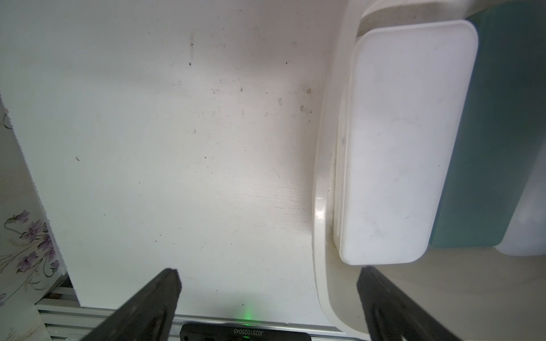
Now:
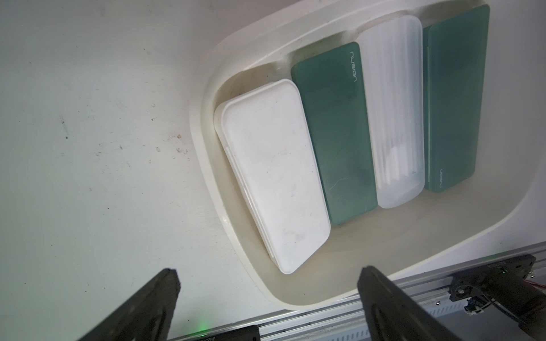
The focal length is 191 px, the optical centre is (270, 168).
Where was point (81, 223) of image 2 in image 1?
[173, 166]
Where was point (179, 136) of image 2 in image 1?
[309, 91]
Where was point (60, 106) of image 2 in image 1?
[194, 24]
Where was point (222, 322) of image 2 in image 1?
[275, 319]
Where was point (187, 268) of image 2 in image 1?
[261, 249]
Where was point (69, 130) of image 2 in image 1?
[194, 55]
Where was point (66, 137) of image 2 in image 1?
[189, 63]
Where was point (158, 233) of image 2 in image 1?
[245, 201]
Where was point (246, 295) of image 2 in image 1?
[310, 298]
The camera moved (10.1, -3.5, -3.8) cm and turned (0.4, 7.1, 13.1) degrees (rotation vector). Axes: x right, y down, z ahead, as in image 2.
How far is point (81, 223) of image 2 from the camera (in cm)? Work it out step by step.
Same point in image 1: (173, 166)
Lens distortion: small
Without the rotation = (173, 166) rotated by (-0.4, -7.1, -13.1) degrees = (144, 194)
Parallax in x = 144 - 81 = 63 px
Pixels from centre = 144 - 270 = -126 px
Depth = (focal length * move right - pixels from centre * move ahead) / parallax = (191 * 10.1 - (-126) * (-3.8)) / 63 = (1929.1 - 478.8) / 63 = 1450.3 / 63 = 23.0 cm
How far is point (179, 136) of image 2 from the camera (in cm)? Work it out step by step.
Same point in image 1: (309, 91)
Lens distortion: small
Without the rotation = (309, 91) rotated by (-0.4, -7.1, -13.1) degrees = (267, 89)
Parallax in x = 267 - 179 = 88 px
Pixels from centre = 267 - 270 = -3 px
Depth = (focal length * move right - pixels from centre * move ahead) / parallax = (191 * 10.1 - (-3) * (-3.8)) / 88 = (1929.1 - 11.4) / 88 = 1917.7 / 88 = 21.8 cm
